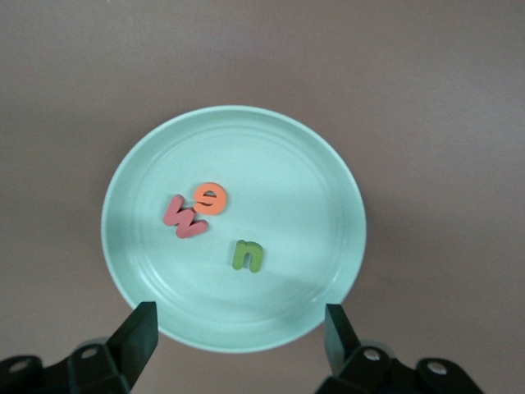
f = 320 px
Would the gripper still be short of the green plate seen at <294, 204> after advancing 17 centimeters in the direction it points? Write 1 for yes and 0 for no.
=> 0
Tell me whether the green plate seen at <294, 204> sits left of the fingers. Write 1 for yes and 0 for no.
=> 0
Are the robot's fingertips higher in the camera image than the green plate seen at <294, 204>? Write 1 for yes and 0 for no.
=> 0
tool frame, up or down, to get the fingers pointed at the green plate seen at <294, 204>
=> up
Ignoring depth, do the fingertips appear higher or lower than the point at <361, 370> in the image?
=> higher
